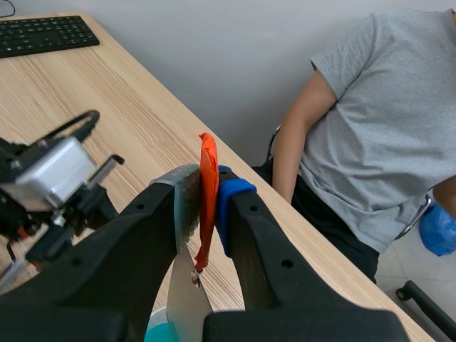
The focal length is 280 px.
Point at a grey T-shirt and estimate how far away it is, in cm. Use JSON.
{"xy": [382, 147], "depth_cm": 68.6}
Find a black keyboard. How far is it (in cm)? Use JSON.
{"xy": [41, 35], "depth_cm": 63.6}
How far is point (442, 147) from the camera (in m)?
0.663
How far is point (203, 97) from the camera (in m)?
0.994
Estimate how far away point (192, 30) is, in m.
0.810
